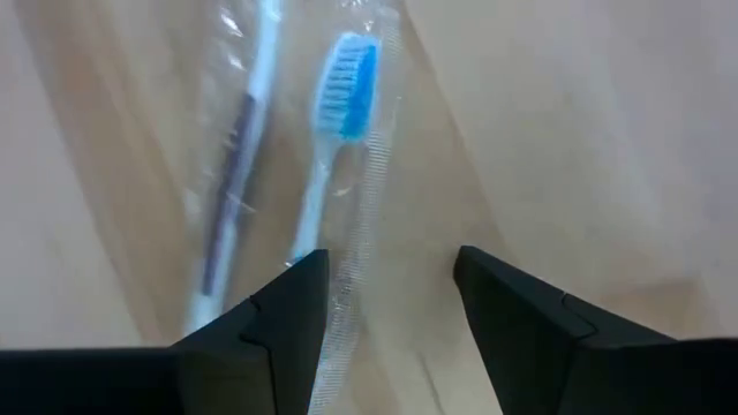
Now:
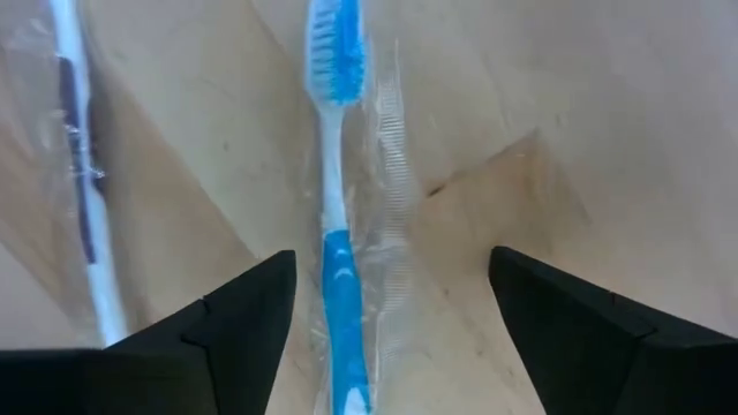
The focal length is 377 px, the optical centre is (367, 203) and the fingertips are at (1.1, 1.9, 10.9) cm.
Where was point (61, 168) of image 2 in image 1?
[211, 192]
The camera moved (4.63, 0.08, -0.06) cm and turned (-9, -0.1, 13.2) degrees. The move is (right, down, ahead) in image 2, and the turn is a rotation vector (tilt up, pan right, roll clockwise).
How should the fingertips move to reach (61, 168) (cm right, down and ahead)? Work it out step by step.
Match in image 1: (211, 192)
Lens distortion: small
Corrected for the turn = (211, 192) rotated by (9, 0.1, -13.2) degrees = (205, 169)
Shift in x = 205 - 61 = 144 px
Pixels from centre = 205 - 367 = -162 px
Depth = (focal length × move right - pixels from centre × move ahead) / shift = (377 × 4.63 - (-162) × (-0.06)) / 144 = (1745.51 - 9.72) / 144 = 1735.79 / 144 = 12.1 cm
Right of the camera = (x - centre x) × depth / focal length = (61 - 367) × 12.1 / 377 = -9.8 cm
Down from the camera = (y - centre y) × depth / focal length = (168 - 203) × 12.1 / 377 = -1.1 cm
Offset = (right, down, depth) - fingertips = (-9.8, -1.1, 12.1) - (1.1, 1.9, 10.9) = (-10.9, -3.0, 1.2) cm
Between the fingers? no
